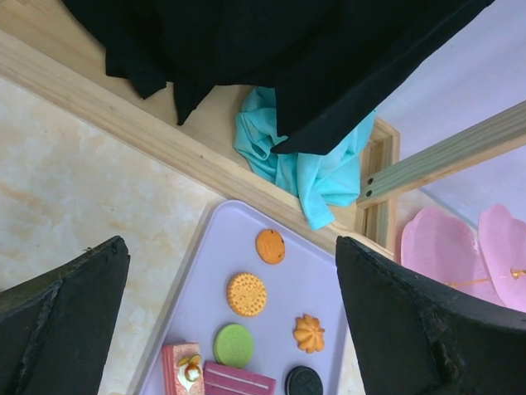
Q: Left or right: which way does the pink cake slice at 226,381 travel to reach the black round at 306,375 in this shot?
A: right
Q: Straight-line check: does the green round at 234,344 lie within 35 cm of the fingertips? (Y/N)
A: Y
